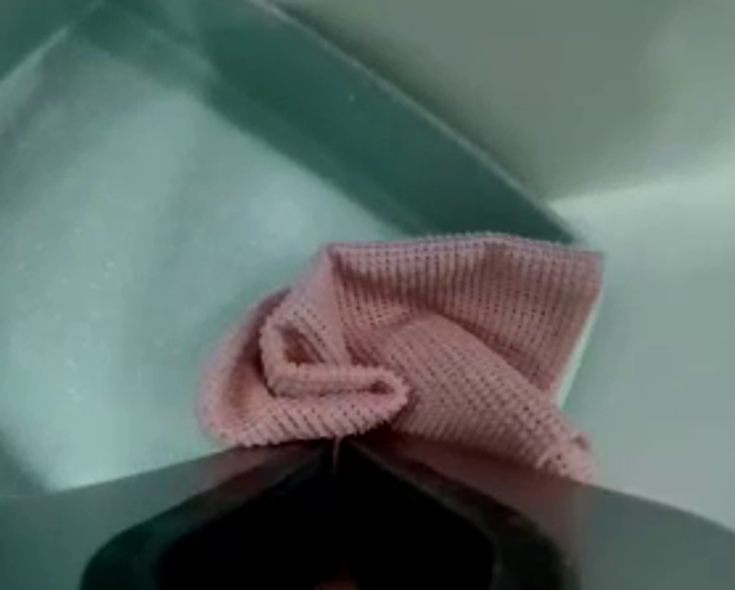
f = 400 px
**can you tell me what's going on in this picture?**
a dark gripper is at a bunched-up pink cloth lying over the edge of a greenish, tray-like container with a pale surface beside it.

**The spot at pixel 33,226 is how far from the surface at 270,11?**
The distance is about 96 mm.

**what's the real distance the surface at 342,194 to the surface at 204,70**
Looks like 65 mm.

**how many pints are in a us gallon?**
there are 8 pints in a us gallon.

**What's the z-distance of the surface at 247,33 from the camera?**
Depth: 99 mm.

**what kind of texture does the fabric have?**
it has a bumpy, waffle-like knit with rows of little ridges.

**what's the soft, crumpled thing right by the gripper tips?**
it looks like a pink cloth.

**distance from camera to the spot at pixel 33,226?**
Roughly 97 mm.

